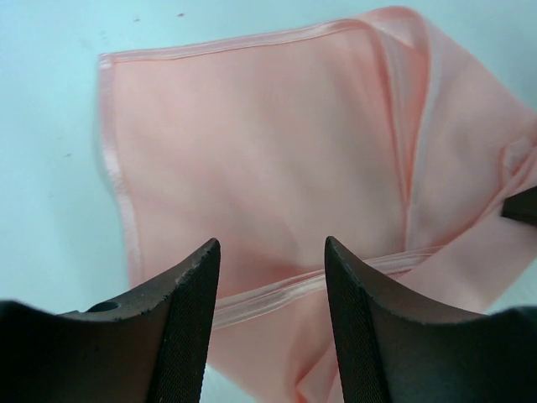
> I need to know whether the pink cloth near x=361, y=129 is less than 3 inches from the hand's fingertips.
No
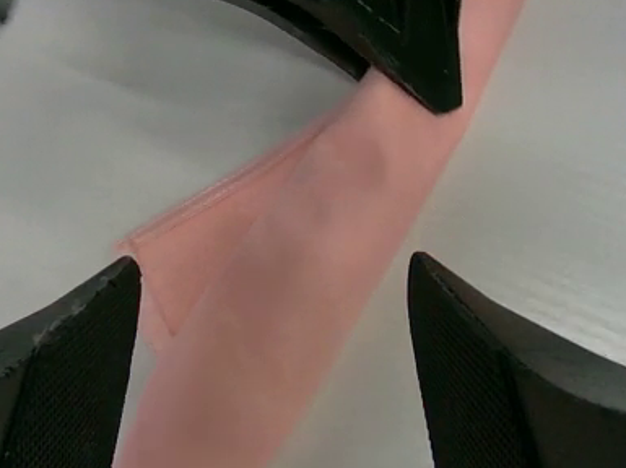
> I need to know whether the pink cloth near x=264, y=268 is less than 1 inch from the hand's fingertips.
No
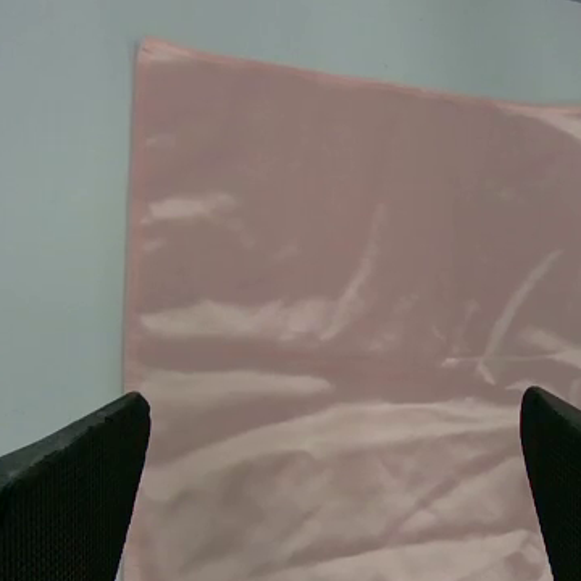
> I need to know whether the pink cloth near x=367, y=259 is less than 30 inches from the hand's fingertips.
Yes
